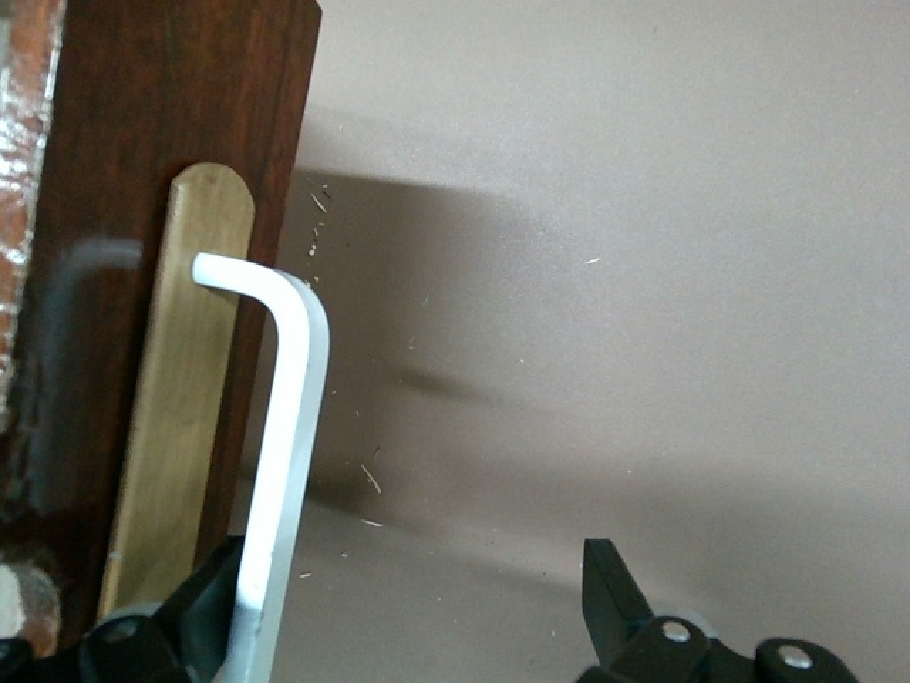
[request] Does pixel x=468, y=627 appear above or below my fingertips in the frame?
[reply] Pixel x=468, y=627 appears below the fingertips in the frame.
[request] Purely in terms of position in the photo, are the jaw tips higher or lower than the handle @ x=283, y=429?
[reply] In the photo, the jaw tips appear lower than the handle @ x=283, y=429.
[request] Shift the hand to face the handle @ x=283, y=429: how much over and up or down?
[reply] That's 2.9 cm to the left and 4.8 cm up.
